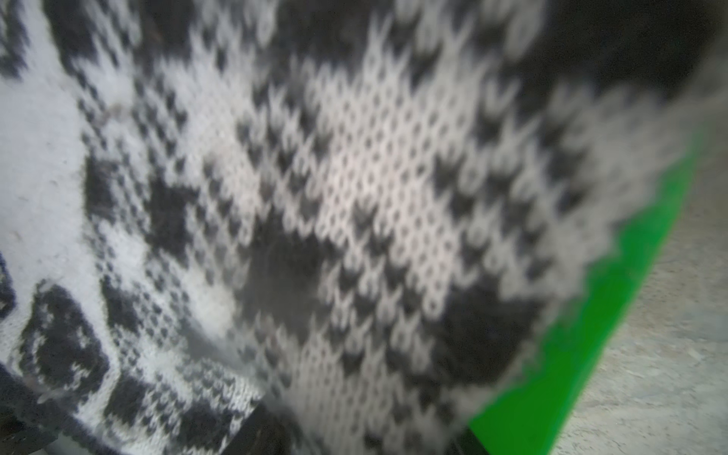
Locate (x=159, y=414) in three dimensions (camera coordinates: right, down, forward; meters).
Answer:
(-0.097, 0.084, 0.126)

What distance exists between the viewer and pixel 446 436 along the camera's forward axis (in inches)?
2.54

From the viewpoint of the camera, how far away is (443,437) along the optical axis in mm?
65

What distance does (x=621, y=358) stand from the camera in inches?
5.32

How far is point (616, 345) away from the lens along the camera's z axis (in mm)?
135

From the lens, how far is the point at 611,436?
0.468 ft

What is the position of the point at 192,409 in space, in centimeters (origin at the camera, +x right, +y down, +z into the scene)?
(-7.7, 7.7, 12.0)

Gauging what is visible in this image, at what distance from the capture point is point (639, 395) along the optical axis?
135 mm

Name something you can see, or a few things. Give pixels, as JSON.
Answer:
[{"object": "checked knit", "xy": [355, 197]}]

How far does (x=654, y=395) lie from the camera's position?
133mm

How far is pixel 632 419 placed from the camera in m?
0.138
